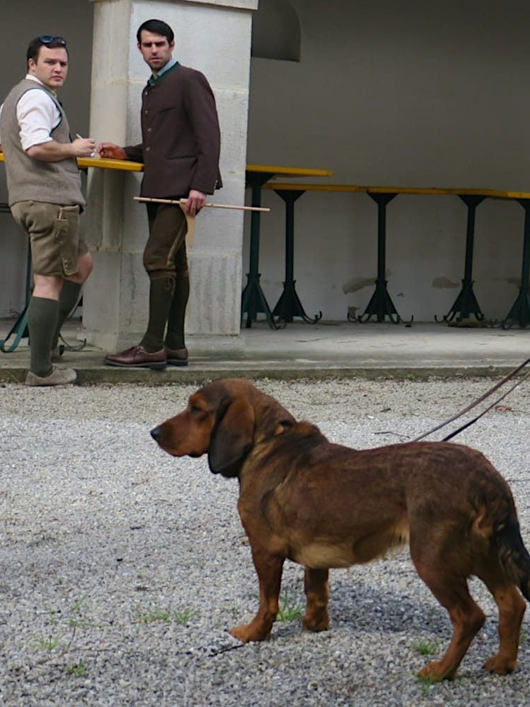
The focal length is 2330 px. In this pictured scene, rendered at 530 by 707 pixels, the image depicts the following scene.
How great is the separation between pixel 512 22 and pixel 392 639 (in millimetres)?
15518

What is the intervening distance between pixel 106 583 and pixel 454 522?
1881mm

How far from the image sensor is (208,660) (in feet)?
19.5

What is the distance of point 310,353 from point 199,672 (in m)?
10.1

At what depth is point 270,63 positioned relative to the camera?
20282mm

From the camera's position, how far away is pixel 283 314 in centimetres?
2011

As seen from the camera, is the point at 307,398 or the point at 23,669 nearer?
the point at 23,669

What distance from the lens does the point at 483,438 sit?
452 inches

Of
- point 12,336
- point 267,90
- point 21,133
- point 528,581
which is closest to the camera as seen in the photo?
point 528,581

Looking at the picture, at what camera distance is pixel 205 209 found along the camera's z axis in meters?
14.8

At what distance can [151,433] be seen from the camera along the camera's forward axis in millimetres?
6080

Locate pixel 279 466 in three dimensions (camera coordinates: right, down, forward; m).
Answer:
(0.04, 0.29, 5.98)

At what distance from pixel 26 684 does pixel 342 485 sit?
2.99ft

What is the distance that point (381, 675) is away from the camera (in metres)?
5.82

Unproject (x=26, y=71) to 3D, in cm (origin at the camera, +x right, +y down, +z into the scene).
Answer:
(-192, -227, 1878)

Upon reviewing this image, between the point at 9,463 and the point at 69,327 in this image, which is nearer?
the point at 9,463

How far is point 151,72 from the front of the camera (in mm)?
14127

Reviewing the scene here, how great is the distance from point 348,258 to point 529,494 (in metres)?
12.1

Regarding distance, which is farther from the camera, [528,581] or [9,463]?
[9,463]

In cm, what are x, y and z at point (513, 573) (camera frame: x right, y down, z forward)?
(58, 52, 549)

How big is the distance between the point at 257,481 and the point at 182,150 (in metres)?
7.79

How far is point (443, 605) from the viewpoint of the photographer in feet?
18.2

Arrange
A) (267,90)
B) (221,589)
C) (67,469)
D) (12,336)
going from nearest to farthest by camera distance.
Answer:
(221,589) → (67,469) → (12,336) → (267,90)
